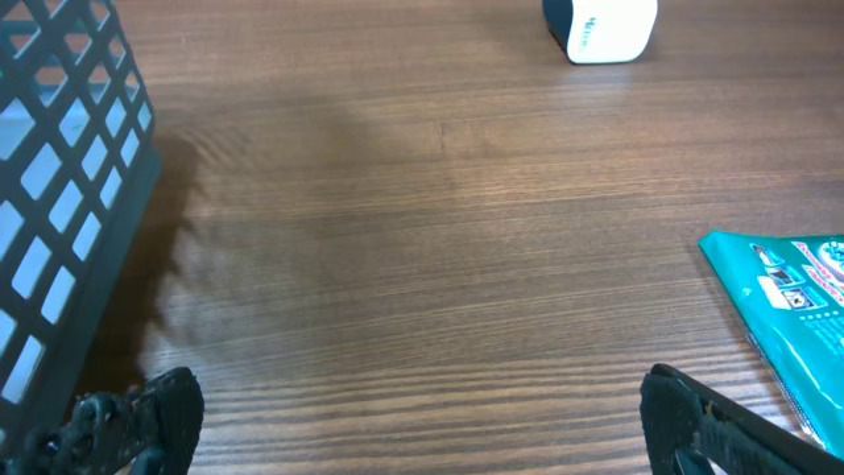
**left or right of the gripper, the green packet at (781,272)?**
Right, judging by the image.

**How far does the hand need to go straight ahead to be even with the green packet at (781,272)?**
About 0.159 metres along the axis.

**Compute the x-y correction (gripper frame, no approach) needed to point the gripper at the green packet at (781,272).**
It's 0.225 metres to the right and 0.064 metres down.

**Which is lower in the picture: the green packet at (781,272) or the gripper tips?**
In the picture, the gripper tips appear lower than the green packet at (781,272).

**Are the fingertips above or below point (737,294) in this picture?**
In the picture, the fingertips are below point (737,294).

